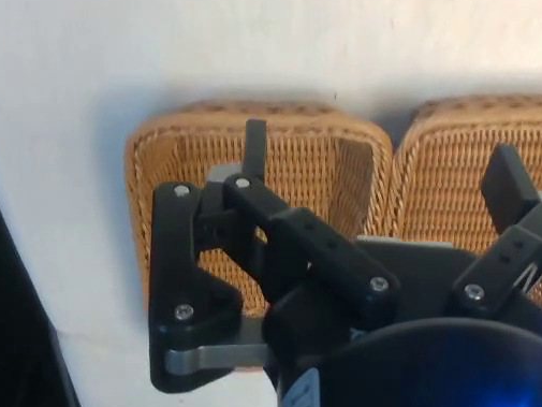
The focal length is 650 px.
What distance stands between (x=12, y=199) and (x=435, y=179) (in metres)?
0.37

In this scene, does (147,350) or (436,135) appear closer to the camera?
(436,135)

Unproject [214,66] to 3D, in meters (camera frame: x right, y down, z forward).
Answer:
(-0.042, -0.102, 0.497)

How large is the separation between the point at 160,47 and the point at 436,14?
200 mm

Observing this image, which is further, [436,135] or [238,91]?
[238,91]

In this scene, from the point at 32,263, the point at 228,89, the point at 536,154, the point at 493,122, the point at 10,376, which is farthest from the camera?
the point at 10,376

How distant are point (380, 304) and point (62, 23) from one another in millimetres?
406

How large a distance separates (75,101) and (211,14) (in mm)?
129

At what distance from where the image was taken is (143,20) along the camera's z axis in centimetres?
47.3

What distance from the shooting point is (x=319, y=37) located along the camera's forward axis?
484 millimetres

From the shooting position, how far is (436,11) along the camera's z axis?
1.549 feet

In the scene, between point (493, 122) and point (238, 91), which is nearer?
point (493, 122)

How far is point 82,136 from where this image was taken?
53.7 cm

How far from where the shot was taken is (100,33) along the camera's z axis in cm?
47.9

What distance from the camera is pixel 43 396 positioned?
122.5 cm

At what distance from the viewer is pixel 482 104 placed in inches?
19.53

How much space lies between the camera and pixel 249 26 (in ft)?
1.56

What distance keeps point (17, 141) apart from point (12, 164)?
1.02 inches

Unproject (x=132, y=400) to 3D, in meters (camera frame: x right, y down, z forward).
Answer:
(-0.168, 0.238, 0.792)

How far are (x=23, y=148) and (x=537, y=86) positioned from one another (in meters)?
0.41

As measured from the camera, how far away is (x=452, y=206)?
586 millimetres

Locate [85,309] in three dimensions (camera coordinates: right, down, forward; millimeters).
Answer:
(-190, 110, 678)

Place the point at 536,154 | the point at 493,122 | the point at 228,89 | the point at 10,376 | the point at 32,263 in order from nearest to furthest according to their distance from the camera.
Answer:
the point at 493,122 → the point at 228,89 → the point at 536,154 → the point at 32,263 → the point at 10,376
